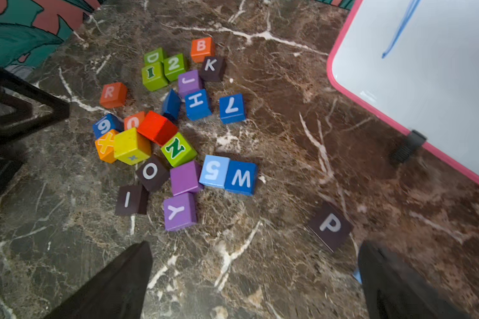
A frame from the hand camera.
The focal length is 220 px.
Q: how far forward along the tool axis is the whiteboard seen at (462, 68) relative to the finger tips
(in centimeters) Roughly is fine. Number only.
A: 11
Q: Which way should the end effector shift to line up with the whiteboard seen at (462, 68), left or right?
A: right
